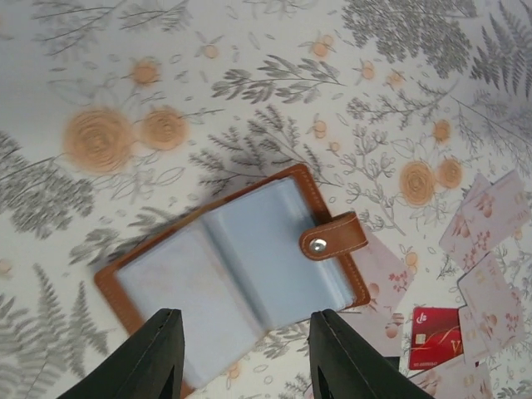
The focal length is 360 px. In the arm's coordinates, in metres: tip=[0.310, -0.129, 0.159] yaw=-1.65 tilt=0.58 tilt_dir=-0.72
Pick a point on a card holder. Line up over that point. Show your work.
Card holder: pixel (324, 237)
Where the gripper would land: (168, 259)
Error right in the picture ≈ 0.085 m
Error up in the picture ≈ 0.013 m
Picture right, in the arm's axes = (cos(yaw), sin(yaw)) = (cos(-1.65), sin(-1.65)) = (-0.079, -0.997)
Picture up, in the arm's axes = (-sin(yaw), cos(yaw)) = (0.997, -0.079)
Move = error right * picture right + error up * picture up = 0.085 * (-0.079, -0.997) + 0.013 * (0.997, -0.079) = (0.006, -0.086) m
New position = tip + move = (0.310, -0.129) + (0.006, -0.086) = (0.316, -0.215) m
Length of the move = sqrt(0.006^2 + (-0.086)^2) = 0.086 m
Lined up to begin with (within 0.02 m)? 0.086 >= 0.02, so no
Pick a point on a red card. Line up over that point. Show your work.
Red card: pixel (437, 342)
Where the gripper would land: (168, 259)
Error right in the picture ≈ 0.239 m
Error up in the picture ≈ -0.093 m
Picture right, in the arm's axes = (cos(yaw), sin(yaw)) = (cos(-1.65), sin(-1.65)) = (-0.079, -0.997)
Picture up, in the arm's axes = (-sin(yaw), cos(yaw)) = (0.997, -0.079)
Move = error right * picture right + error up * picture up = 0.239 * (-0.079, -0.997) + (-0.093) * (0.997, -0.079) = (-0.112, -0.231) m
New position = tip + move = (0.310, -0.129) + (-0.112, -0.231) = (0.198, -0.360) m
Length of the move = sqrt((-0.112)^2 + (-0.231)^2) = 0.257 m
Lined up to begin with (within 0.02 m)? 0.257 >= 0.02, so no
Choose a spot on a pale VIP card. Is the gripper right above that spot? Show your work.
Pale VIP card: pixel (495, 212)
Where the gripper would land: (168, 259)
Error right in the picture ≈ 0.315 m
Error up in the picture ≈ 0.022 m
Picture right, in the arm's axes = (cos(yaw), sin(yaw)) = (cos(-1.65), sin(-1.65)) = (-0.079, -0.997)
Picture up, in the arm's axes = (-sin(yaw), cos(yaw)) = (0.997, -0.079)
Move = error right * picture right + error up * picture up = 0.315 * (-0.079, -0.997) + 0.022 * (0.997, -0.079) = (-0.003, -0.316) m
New position = tip + move = (0.310, -0.129) + (-0.003, -0.316) = (0.307, -0.445) m
Length of the move = sqrt((-0.003)^2 + (-0.316)^2) = 0.316 m
Lined up (within 0.02 m)? 0.316 >= 0.02, so no
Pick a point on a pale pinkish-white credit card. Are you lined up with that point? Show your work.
Pale pinkish-white credit card: pixel (388, 278)
Where the gripper would land: (168, 259)
Error right in the picture ≈ 0.182 m
Error up in the picture ≈ -0.030 m
Picture right, in the arm's axes = (cos(yaw), sin(yaw)) = (cos(-1.65), sin(-1.65)) = (-0.079, -0.997)
Picture up, in the arm's axes = (-sin(yaw), cos(yaw)) = (0.997, -0.079)
Move = error right * picture right + error up * picture up = 0.182 * (-0.079, -0.997) + (-0.030) * (0.997, -0.079) = (-0.044, -0.179) m
New position = tip + move = (0.310, -0.129) + (-0.044, -0.179) = (0.266, -0.308) m
Length of the move = sqrt((-0.044)^2 + (-0.179)^2) = 0.184 m
Lined up (within 0.02 m)? 0.184 >= 0.02, so no
